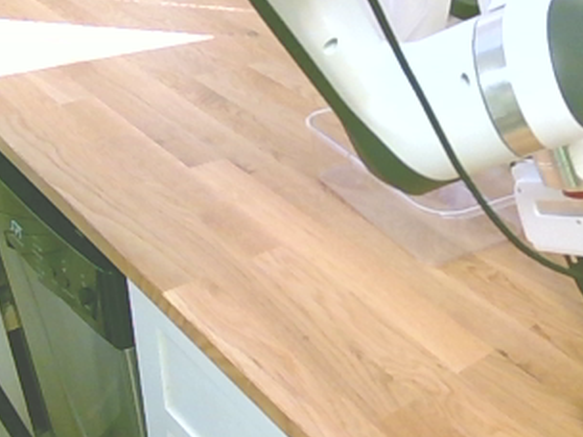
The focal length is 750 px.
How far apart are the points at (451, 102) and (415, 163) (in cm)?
5.0
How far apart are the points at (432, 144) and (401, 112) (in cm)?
2.8
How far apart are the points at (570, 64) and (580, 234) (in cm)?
21.3
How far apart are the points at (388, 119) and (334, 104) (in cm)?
3.6
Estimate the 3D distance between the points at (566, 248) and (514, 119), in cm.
21.6
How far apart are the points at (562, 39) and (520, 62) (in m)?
0.026
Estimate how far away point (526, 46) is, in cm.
43.2
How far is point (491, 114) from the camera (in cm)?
45.3
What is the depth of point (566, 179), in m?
0.555
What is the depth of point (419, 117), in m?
0.473
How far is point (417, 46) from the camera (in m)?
0.489
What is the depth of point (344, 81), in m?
0.451
